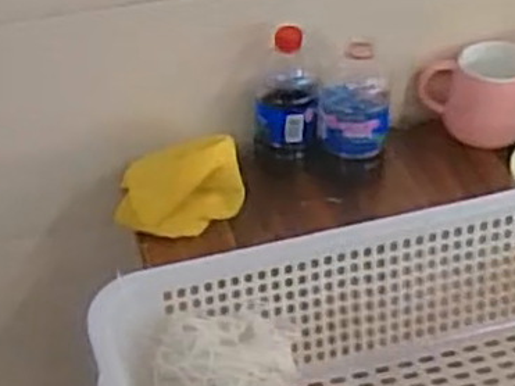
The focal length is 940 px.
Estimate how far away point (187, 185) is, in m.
0.963
